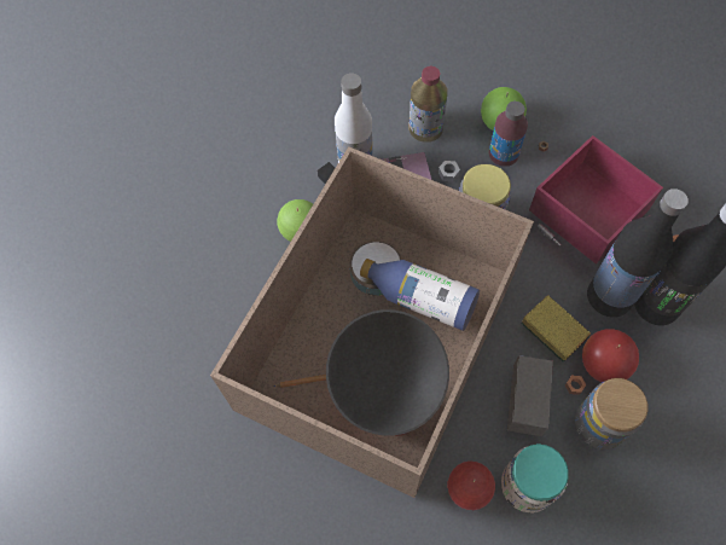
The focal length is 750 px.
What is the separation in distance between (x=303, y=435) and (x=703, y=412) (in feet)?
1.986

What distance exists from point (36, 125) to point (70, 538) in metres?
0.730

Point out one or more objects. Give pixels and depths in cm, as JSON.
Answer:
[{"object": "jar", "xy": [611, 413], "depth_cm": 100.4}, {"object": "bottle", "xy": [428, 105], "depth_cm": 124.8}, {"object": "sponge", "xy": [556, 328], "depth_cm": 115.2}, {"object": "block", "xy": [530, 395], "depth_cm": 108.0}]

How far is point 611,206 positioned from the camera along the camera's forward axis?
50.08 inches

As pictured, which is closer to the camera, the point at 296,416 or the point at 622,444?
the point at 296,416

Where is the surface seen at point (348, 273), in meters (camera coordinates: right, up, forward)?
(-0.024, -0.002, 1.226)

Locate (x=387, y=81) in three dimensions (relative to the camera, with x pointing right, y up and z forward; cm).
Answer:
(4.6, 35.9, 140.3)

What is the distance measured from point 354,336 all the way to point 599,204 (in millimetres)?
524

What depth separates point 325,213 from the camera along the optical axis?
3.735 feet

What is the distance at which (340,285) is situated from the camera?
3.991 feet

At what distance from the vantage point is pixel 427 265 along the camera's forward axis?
4.034 feet

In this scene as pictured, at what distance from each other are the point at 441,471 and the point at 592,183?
1.876ft

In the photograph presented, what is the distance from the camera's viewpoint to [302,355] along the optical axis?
3.823 feet

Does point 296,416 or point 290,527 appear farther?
point 290,527

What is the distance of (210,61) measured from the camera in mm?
1431

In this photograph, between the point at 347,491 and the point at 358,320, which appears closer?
the point at 358,320

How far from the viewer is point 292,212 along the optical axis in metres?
1.205

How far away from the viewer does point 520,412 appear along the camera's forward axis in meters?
1.069
